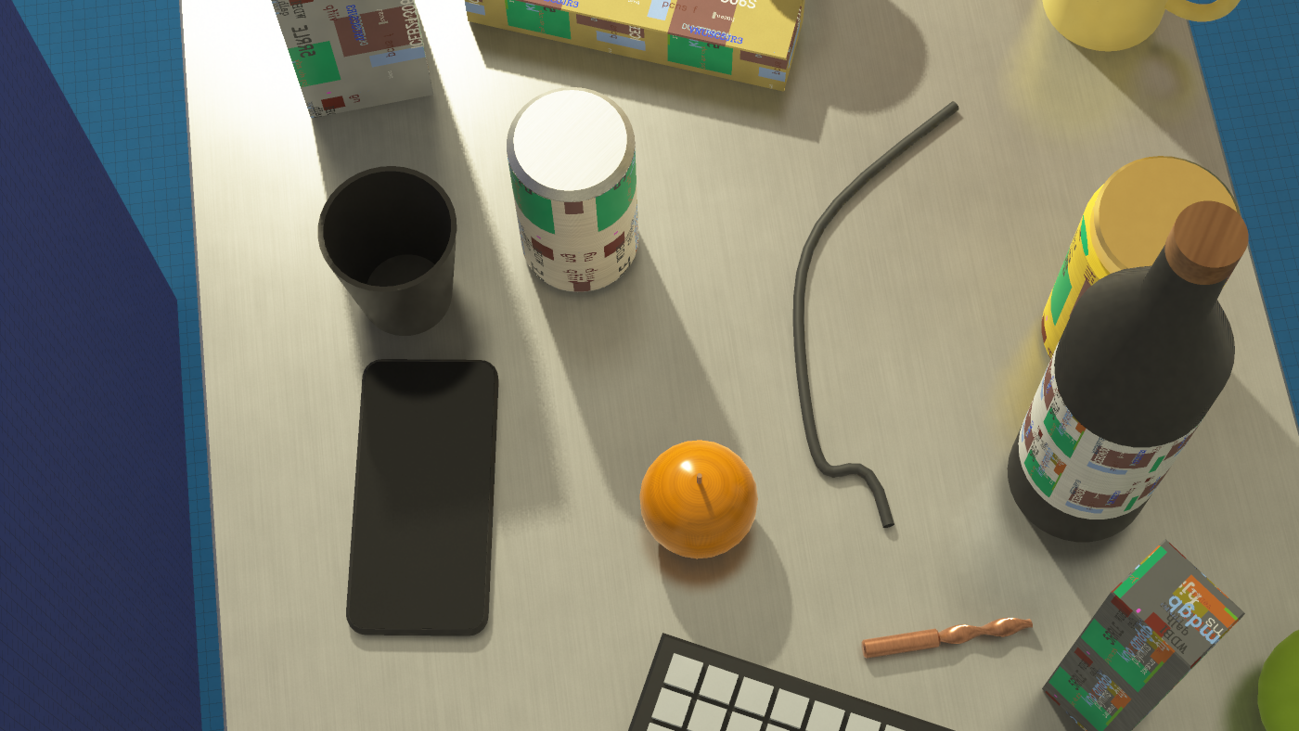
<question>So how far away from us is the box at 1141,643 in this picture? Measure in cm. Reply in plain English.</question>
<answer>In this image, the depth of the box at 1141,643 is roughly 92.1 cm.</answer>
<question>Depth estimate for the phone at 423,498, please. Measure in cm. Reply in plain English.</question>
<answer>The phone at 423,498 lies at roughly 111.4 cm from the camera.</answer>
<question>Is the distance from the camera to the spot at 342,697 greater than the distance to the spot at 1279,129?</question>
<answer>No.</answer>
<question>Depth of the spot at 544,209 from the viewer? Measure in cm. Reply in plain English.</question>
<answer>The spot at 544,209 has a depth from the camera of 107.2 cm.</answer>
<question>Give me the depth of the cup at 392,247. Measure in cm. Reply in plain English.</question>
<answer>From the lens, the cup at 392,247 is about 116.4 cm away.</answer>
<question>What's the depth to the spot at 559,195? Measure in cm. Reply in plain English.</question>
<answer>The camera is separated from the spot at 559,195 by 105.6 cm.</answer>
